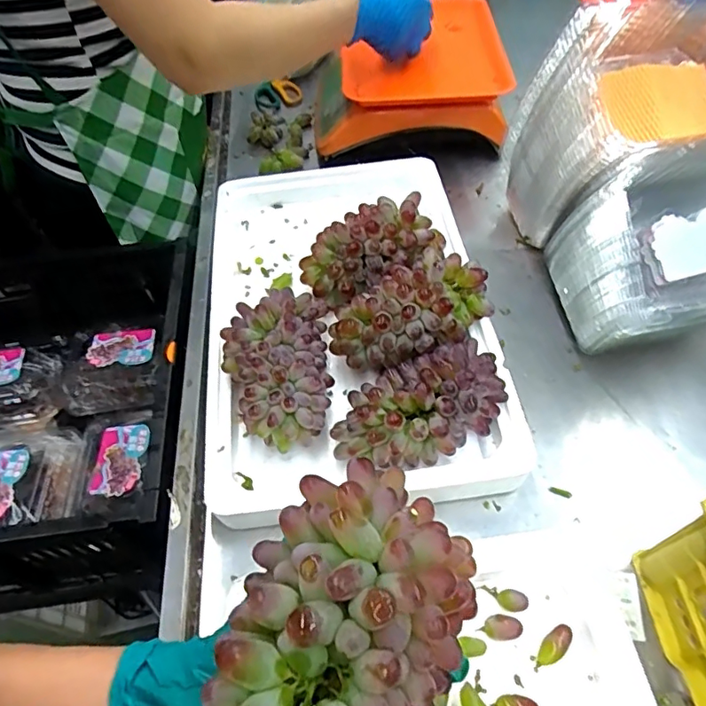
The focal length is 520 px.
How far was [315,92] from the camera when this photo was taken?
3.062 feet

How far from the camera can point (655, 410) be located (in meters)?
0.561

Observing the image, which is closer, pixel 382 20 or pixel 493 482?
pixel 493 482

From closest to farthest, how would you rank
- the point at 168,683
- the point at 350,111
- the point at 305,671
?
1. the point at 305,671
2. the point at 168,683
3. the point at 350,111

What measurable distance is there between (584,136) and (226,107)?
2.081ft

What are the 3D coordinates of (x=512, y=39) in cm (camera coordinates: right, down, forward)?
(42.7, -84.0, 139.7)

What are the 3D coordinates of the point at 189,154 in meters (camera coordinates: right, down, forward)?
(-0.244, -0.295, 0.776)

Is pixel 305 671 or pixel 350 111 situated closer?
pixel 305 671

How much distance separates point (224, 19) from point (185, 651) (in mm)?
606

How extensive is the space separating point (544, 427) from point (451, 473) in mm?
139

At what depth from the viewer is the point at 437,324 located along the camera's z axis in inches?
20.35

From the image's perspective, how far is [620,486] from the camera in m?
0.518

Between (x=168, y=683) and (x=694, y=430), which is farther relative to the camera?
(x=694, y=430)

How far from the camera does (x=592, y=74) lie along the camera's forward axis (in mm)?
491

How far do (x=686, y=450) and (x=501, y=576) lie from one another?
0.254 meters

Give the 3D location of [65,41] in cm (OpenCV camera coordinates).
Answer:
(-33.7, -36.6, 61.1)

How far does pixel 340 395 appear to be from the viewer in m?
0.573

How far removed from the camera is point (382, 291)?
534mm

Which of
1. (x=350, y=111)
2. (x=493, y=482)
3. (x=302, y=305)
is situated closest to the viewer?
(x=493, y=482)

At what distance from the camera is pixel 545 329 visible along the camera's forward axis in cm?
61.8

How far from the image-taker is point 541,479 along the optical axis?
517 millimetres

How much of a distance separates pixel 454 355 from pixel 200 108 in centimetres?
57.7

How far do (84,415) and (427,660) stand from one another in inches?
25.99
